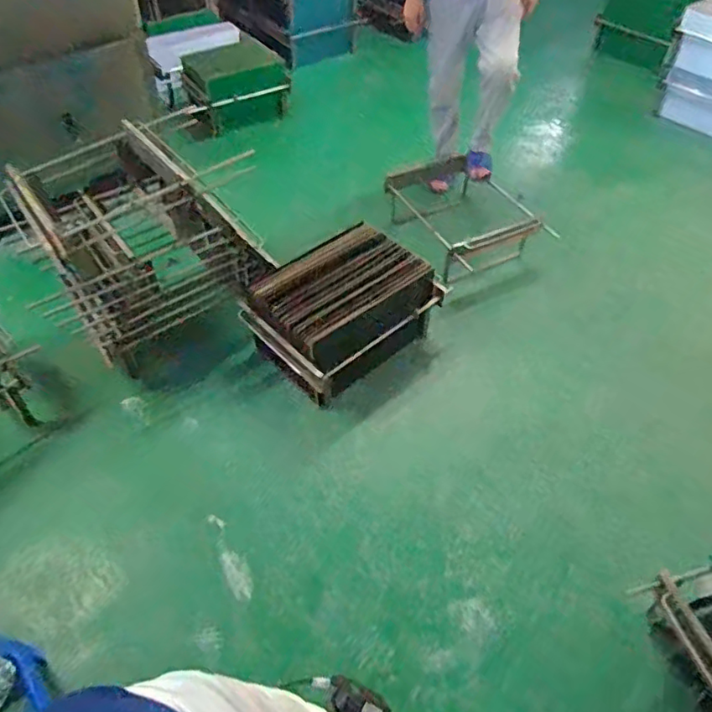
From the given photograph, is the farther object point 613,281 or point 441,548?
point 613,281

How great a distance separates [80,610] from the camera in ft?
5.056

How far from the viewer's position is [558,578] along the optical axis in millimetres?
1517

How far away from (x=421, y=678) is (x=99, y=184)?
5.404 ft

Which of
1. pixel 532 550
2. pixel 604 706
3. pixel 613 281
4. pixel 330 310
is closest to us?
pixel 604 706

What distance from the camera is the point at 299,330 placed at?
1.769m

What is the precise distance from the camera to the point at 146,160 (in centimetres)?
172.6

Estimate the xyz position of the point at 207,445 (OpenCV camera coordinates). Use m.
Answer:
(-0.465, 0.278, 1.802)

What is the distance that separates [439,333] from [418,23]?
1234mm

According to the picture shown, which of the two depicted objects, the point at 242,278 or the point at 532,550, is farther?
the point at 242,278

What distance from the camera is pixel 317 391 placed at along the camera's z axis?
178.6 cm

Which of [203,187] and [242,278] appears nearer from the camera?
[203,187]

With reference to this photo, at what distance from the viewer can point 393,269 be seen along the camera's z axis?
1796 millimetres

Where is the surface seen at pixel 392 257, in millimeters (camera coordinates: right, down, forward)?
(117, -313, 1804)

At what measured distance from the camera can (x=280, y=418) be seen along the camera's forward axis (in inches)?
71.08

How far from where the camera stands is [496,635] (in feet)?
4.769

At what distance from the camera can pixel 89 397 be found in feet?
5.922

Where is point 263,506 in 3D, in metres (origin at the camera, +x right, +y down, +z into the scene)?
(-0.268, 0.434, 1.684)

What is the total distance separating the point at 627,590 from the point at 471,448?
0.539m

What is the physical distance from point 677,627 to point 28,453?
1.793 metres

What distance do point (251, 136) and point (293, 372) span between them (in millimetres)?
1378

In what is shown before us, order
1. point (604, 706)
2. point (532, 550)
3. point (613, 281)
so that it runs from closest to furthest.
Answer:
1. point (604, 706)
2. point (532, 550)
3. point (613, 281)

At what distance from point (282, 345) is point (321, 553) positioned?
0.610m
